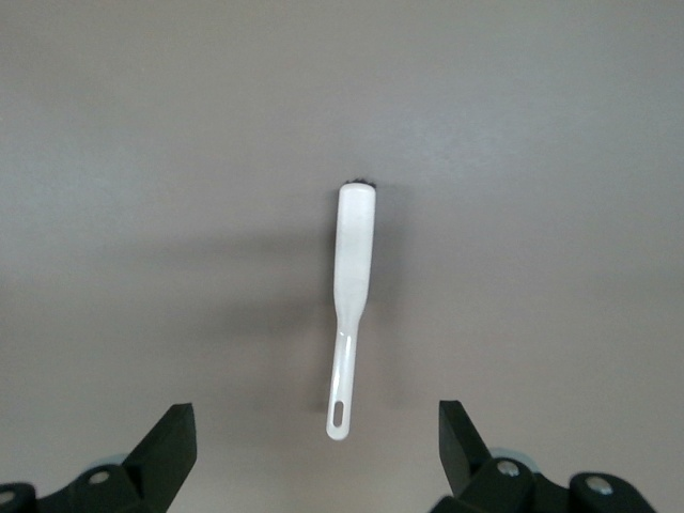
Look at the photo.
Q1. Along the viewing direction, how far away is the point at 615,467, in centimetres? A rough figure will do.
A1. 51

Q2. Estimate how far from the lens the point at 621,410 is. [centimetres] A rough figure will do.
A2. 49

Q3. Tell me the distance from the viewpoint to the point at 18,369. [centimetres] A rough figure will do.
A3. 56

Q4. Depth to the point at 496,169, please. [centimetres] A rough figure will do.
A4. 46

Q5. What's the distance from my viewpoint to the point at 360,410, in centimetres? A rough figure will do.
A5. 53

